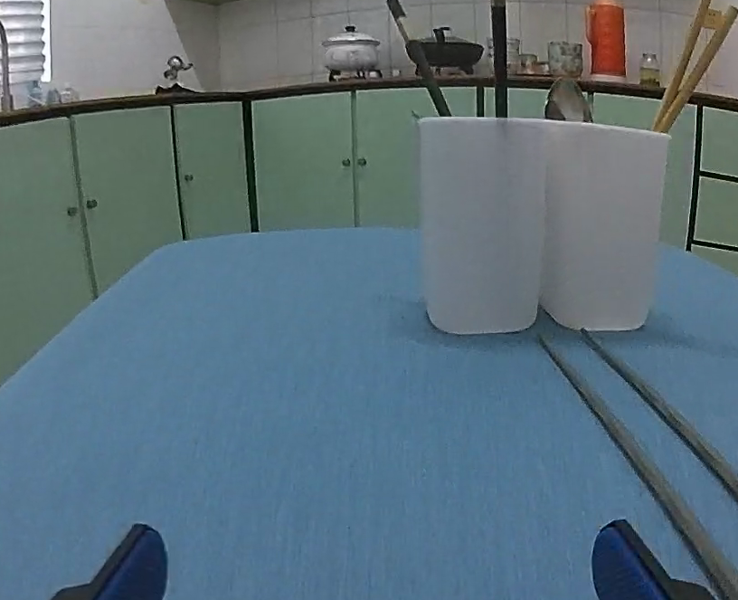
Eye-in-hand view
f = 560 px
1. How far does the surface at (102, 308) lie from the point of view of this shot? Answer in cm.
That's 39.5cm.
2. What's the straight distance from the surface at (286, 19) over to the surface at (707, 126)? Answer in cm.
About 200.1cm, straight-line.
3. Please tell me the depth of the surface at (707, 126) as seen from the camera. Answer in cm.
Roughly 148.8cm.
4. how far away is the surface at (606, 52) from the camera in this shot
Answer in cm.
Maybe 160.9cm.
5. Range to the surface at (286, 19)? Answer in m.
Approximately 2.530m.
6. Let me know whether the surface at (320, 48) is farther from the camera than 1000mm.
yes
